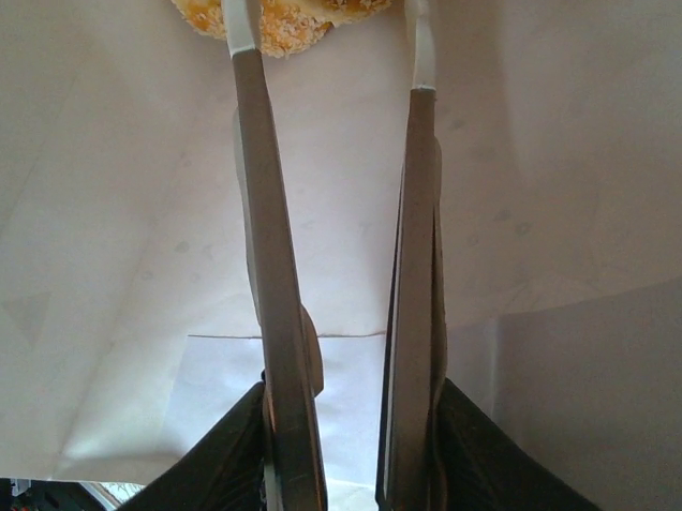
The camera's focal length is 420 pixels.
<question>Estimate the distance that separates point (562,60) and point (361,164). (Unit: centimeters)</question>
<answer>I get 11.5 cm.</answer>
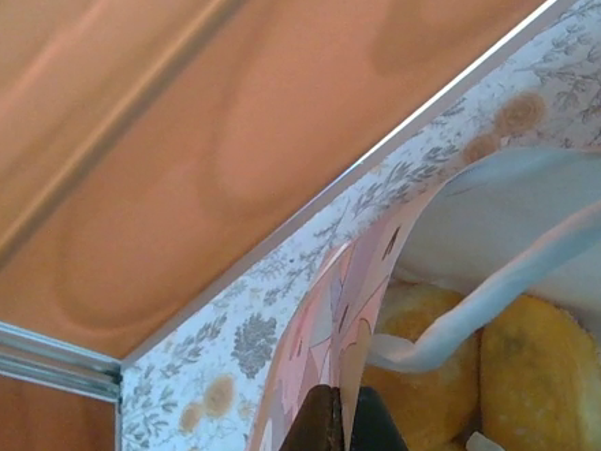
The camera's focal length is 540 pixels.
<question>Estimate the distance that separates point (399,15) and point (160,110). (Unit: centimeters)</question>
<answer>I get 22.0 cm.</answer>
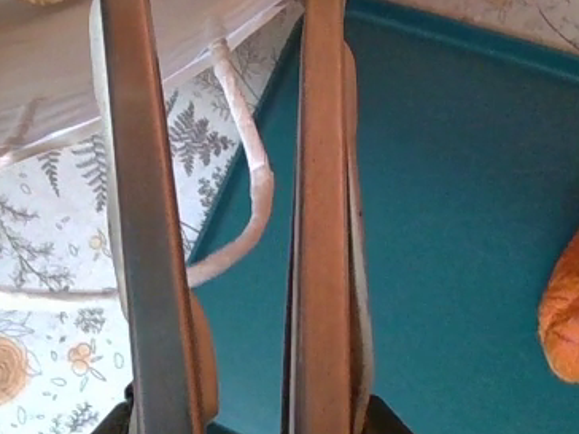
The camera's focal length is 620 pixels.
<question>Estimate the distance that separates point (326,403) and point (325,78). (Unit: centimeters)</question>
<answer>I get 5.0 cm.</answer>
